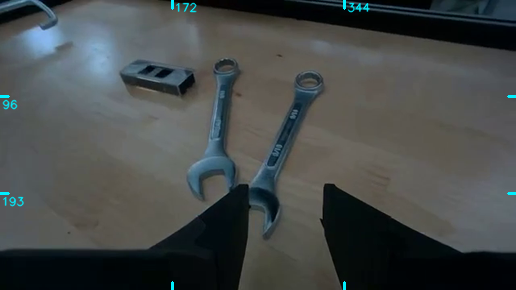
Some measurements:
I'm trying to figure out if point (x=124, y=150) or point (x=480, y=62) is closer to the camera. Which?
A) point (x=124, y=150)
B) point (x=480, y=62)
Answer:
A)
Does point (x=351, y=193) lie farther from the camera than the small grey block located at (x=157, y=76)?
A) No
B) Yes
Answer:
A)
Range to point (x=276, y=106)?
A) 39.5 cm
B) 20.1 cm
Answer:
B)
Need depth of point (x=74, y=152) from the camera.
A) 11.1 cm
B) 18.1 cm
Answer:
B)
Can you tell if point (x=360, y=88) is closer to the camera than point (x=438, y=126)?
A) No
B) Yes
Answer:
A)
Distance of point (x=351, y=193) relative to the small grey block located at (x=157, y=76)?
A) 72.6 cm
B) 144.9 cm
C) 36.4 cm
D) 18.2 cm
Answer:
D)
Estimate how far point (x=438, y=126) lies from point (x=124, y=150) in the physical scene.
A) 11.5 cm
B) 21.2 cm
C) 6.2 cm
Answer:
B)
